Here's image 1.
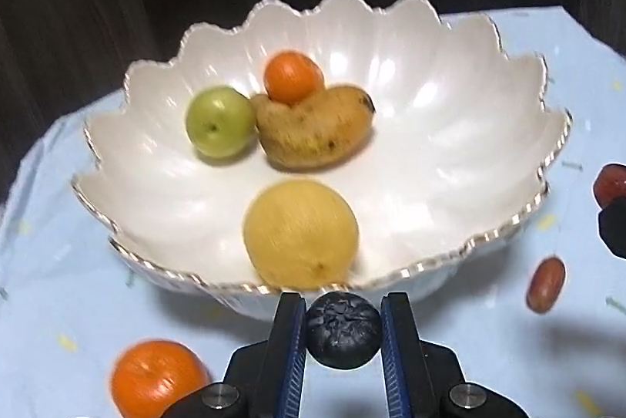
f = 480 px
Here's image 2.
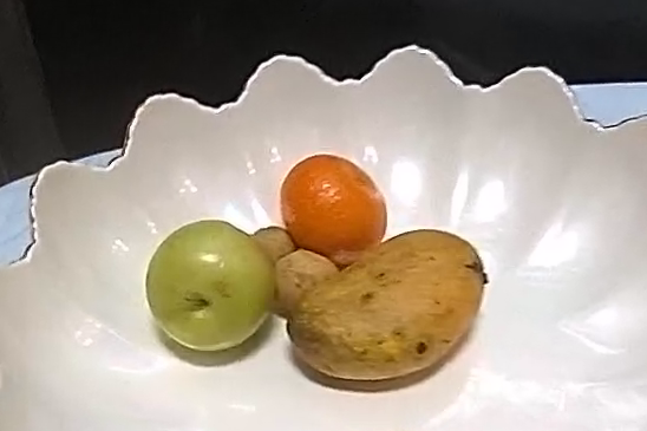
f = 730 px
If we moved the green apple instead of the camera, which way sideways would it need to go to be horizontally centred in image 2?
Right.
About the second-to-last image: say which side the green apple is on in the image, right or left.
Left.
